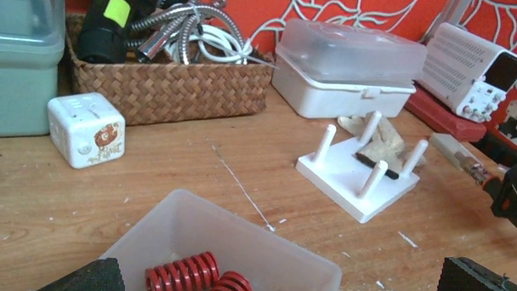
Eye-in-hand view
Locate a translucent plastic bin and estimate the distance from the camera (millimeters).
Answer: 281,243, 253 mm
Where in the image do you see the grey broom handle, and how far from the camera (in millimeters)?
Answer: No grey broom handle in view
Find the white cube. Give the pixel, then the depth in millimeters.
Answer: 85,129, 323 mm
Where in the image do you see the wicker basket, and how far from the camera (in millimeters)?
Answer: 170,86, 416 mm
